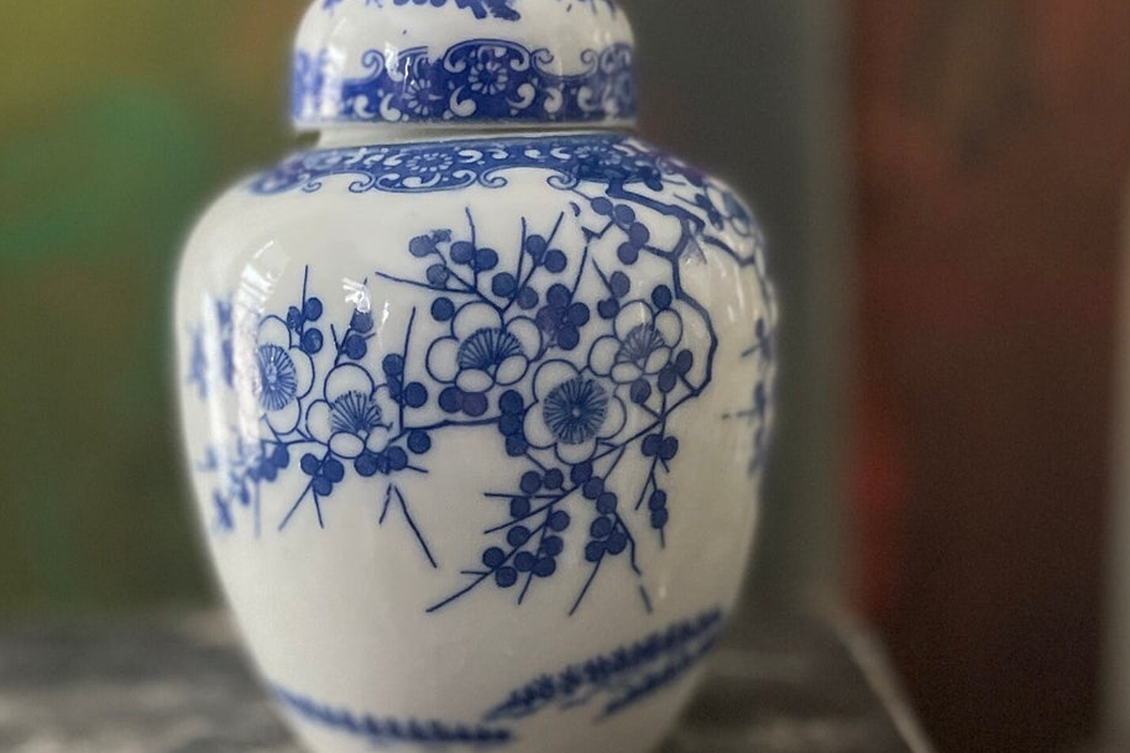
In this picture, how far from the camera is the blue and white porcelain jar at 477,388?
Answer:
It's 0.403 m away.
